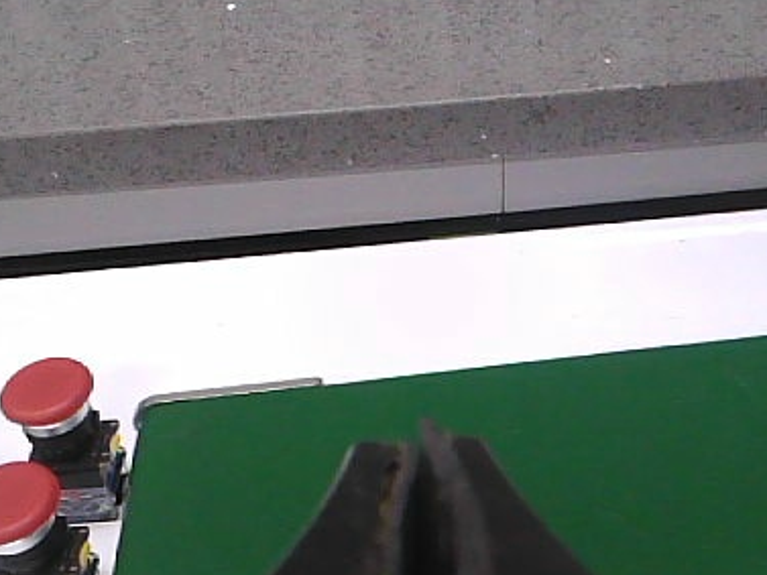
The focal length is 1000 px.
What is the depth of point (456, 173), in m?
0.593
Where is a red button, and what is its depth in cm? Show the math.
Pixel: (49, 391)
Opposite edges: (3, 392), (90, 392)
Size in pixels = 90 - 3 = 87 px
True size ≈ 3.7 cm
Distance = focal length · true size / size in pixels = 1000 · 3.7 / 87 = 42.5 cm
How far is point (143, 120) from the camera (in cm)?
55.8
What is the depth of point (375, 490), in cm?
10.3
